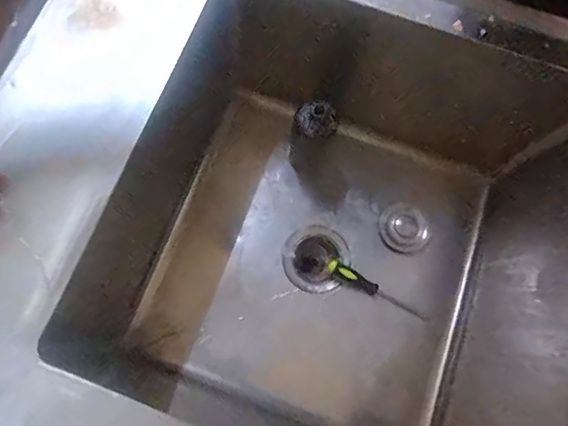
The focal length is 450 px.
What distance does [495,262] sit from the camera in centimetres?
70.5

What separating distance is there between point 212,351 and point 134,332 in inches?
4.91

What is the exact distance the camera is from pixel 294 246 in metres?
0.770

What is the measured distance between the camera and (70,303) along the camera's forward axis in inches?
25.57

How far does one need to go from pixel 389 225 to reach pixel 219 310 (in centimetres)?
32.1

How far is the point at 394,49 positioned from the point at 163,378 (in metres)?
0.620

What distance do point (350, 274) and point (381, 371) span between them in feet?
0.514

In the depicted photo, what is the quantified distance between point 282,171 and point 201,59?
12.43 inches

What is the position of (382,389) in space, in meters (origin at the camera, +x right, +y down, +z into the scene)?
(0.150, 0.272, 0.706)

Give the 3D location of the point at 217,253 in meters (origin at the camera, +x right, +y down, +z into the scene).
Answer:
(-0.113, 0.068, 0.751)

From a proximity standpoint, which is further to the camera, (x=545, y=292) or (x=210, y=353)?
(x=210, y=353)

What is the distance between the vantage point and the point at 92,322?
25.57 inches

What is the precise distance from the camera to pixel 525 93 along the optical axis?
673 millimetres

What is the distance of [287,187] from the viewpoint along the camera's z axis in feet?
2.622

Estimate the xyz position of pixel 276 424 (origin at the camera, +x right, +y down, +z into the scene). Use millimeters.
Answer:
(-12, 313, 669)

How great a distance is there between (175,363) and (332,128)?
42.9 centimetres

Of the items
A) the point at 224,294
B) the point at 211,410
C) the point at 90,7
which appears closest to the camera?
the point at 90,7

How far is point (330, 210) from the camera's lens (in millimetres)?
799

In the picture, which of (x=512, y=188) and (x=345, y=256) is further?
(x=345, y=256)

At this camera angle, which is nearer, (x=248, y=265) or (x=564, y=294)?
(x=564, y=294)

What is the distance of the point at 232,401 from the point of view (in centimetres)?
67.7

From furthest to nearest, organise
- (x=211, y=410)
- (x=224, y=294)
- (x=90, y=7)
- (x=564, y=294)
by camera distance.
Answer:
(x=224, y=294)
(x=211, y=410)
(x=564, y=294)
(x=90, y=7)

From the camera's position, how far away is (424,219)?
765mm
